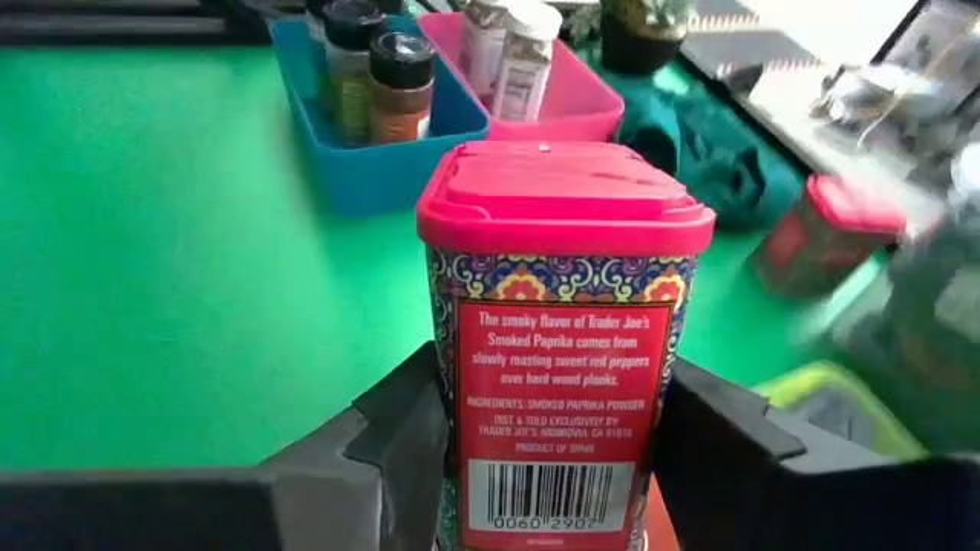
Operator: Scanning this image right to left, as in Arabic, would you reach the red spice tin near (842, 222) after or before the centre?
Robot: before
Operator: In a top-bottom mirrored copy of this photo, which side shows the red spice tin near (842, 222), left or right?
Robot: right
